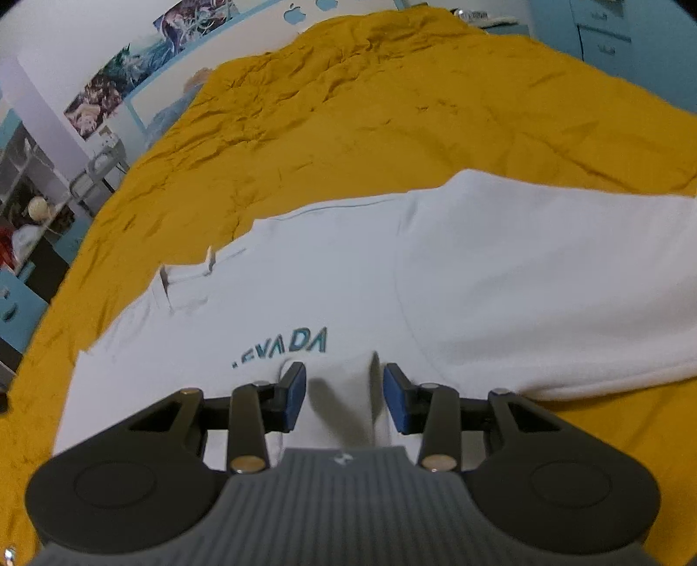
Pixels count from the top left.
| point (603,426) depth | 0.105m |
| point (383,134) depth estimate | 0.385m |
| viewer distance to point (587,248) | 0.160m |
| point (438,329) distance from lens | 0.182m |
| point (309,297) depth from viewpoint | 0.257m |
| farther item, point (198,324) vs point (115,166) | point (115,166) |
